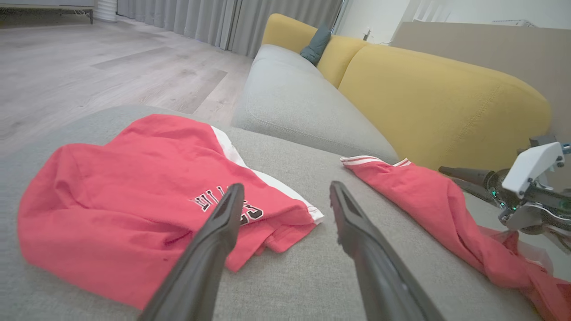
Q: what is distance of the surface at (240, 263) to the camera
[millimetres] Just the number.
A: 182
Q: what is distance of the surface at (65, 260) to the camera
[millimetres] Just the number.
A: 135
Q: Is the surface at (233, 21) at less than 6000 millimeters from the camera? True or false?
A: true
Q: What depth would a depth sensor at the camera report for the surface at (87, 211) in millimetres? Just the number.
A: 155
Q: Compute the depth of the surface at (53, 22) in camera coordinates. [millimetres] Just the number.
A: 1774
